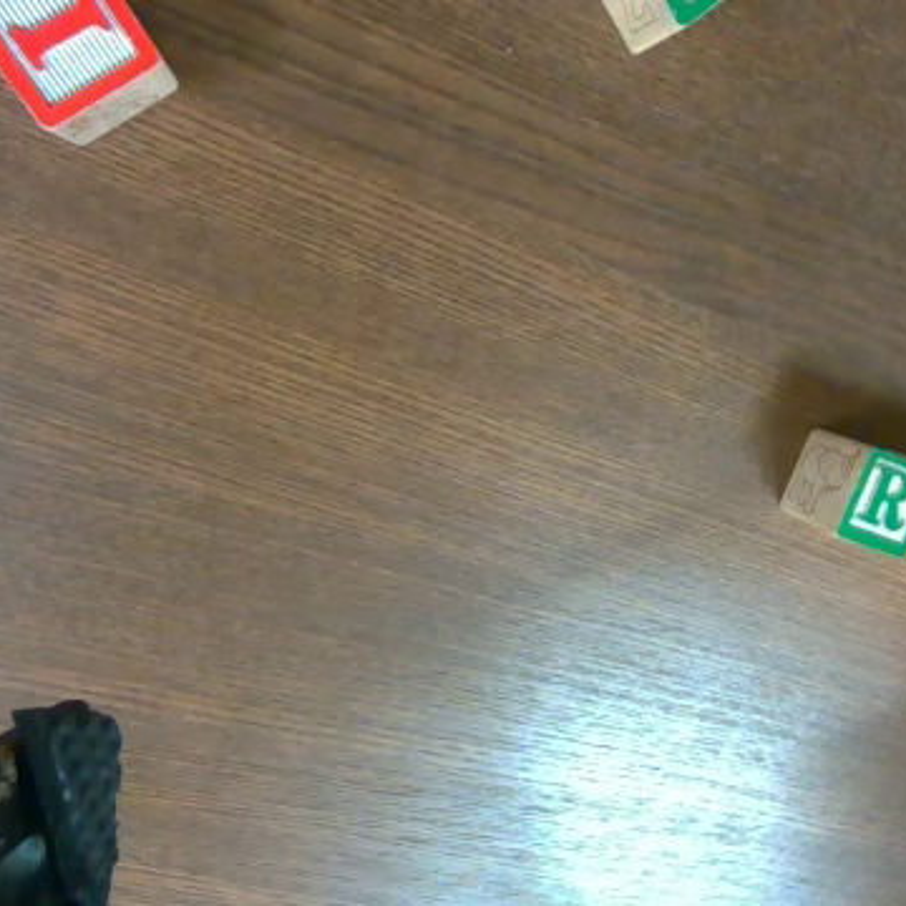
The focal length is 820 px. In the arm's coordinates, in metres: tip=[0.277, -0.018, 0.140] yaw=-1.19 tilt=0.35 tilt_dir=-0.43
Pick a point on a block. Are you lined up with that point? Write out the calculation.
Block: pixel (74, 54)
Spot straight below the gripper: (382, 460)
Error right in the image ≈ -0.065 m
Error up in the image ≈ 0.098 m
Image right, in the arm's axes = (cos(yaw), sin(yaw)) = (cos(-1.19), sin(-1.19)) = (0.372, -0.928)
Image up, in the arm's axes = (-sin(yaw), cos(yaw)) = (0.928, 0.372)
Move = error right × image right + error up × image up = -0.065 × (0.372, -0.928) + 0.098 × (0.928, 0.372) = (0.067, 0.097) m
Target = tip + move = (0.277, -0.018) + (0.067, 0.097) = (0.344, 0.079) m
Distance to move = √(0.067² + 0.097²) = 0.118 m
Lined up (within 0.02 m)? 0.118 ≥ 0.02, so no
